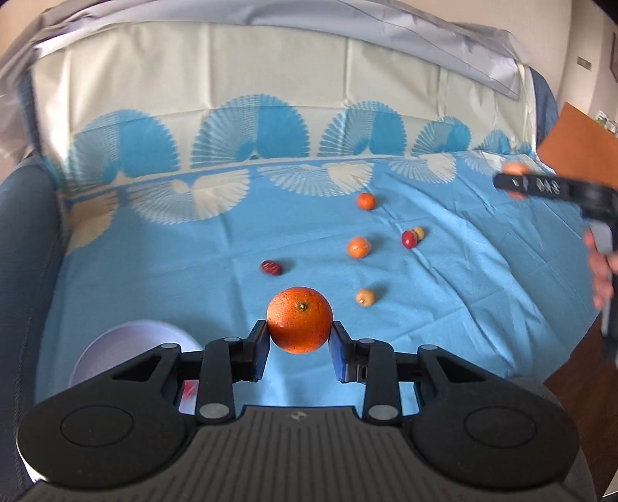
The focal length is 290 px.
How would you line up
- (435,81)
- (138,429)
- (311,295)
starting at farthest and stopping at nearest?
1. (435,81)
2. (311,295)
3. (138,429)

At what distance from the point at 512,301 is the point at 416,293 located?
0.649ft

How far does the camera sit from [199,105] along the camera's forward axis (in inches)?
20.29

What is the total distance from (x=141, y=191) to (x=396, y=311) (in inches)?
21.96

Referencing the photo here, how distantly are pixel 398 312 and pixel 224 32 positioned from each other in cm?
62.4

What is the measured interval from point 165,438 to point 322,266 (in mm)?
419

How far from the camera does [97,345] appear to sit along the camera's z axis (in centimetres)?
29.8

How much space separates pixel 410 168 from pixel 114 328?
2.449 ft

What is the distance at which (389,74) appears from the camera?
615 mm

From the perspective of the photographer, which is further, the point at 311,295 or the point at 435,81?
the point at 435,81

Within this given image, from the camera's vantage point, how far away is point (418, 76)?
2.100 feet

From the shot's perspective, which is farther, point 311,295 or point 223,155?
point 223,155

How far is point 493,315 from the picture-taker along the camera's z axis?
0.392 meters

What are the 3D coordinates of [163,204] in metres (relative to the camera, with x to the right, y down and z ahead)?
(-0.287, -0.112, 0.543)

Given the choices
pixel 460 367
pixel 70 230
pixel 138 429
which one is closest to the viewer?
pixel 138 429

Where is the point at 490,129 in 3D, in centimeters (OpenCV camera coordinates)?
(69.6, -47.2, 80.9)

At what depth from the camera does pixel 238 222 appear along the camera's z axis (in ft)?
1.711

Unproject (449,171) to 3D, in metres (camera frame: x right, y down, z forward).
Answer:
(0.423, -0.247, 0.721)

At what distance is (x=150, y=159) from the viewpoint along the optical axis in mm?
531

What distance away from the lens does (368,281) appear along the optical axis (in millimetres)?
442

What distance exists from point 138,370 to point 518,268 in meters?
0.638

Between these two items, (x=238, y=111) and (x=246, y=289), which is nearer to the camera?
(x=246, y=289)

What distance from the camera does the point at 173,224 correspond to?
1.664 feet
